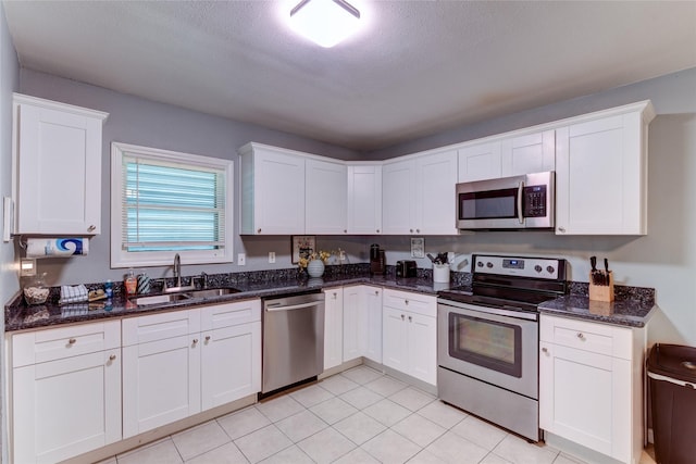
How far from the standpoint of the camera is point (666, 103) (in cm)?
228

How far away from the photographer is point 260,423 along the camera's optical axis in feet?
8.23

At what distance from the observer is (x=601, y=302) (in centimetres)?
230

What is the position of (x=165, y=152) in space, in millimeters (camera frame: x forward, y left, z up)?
(2830, 1554, 677)

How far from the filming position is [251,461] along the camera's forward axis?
6.86ft

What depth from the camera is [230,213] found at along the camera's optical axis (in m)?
3.23

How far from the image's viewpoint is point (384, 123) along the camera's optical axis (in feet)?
11.0

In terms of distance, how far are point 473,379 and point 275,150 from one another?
2.64 meters

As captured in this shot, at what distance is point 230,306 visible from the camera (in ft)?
8.54

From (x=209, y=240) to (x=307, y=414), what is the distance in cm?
176

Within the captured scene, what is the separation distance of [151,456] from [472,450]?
6.84 feet

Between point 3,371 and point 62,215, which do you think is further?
point 62,215

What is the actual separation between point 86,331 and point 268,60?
79.0 inches

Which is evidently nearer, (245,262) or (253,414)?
(253,414)

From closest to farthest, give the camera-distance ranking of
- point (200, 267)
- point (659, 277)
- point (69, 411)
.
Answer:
point (69, 411) → point (659, 277) → point (200, 267)

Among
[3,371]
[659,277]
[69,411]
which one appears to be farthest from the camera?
[659,277]

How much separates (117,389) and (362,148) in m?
3.51

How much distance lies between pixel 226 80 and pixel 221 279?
1726 mm

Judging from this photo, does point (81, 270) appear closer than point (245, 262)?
Yes

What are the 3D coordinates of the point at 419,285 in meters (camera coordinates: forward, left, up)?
(3.15, -0.68, -0.51)

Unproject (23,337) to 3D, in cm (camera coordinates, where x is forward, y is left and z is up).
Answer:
(179, 176, -57)

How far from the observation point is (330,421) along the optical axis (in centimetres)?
254

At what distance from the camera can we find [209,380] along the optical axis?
249cm
